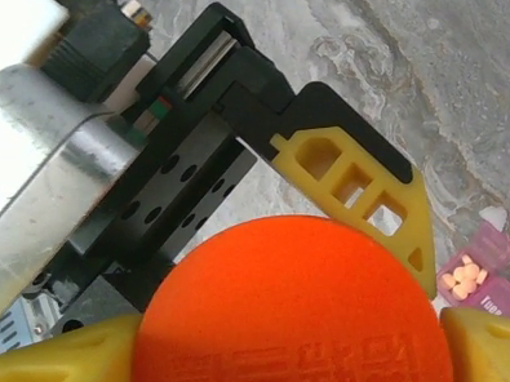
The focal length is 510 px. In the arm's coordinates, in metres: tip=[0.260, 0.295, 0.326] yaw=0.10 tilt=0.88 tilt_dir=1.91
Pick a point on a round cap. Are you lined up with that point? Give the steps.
Round cap: pixel (291, 343)
Spot straight below the gripper: (298, 334)
Error right in the image ≈ 0.004 m
Error up in the image ≈ -0.002 m
Image right, in the arm's axes = (cos(yaw), sin(yaw)) = (cos(0.10), sin(0.10)) = (0.995, 0.100)
Image up, in the arm's axes = (-sin(yaw), cos(yaw)) = (-0.100, 0.995)
Move = error right × image right + error up × image up = 0.004 × (0.995, 0.100) + (-0.002) × (-0.100, 0.995) = (0.004, -0.002) m
Goal = tip + move = (0.260, 0.295) + (0.004, -0.002) = (0.264, 0.293) m
Distance to move = √(0.004² + (-0.002)²) = 0.004 m
Lined up (within 0.02 m)? 0.004 < 0.02, so yes
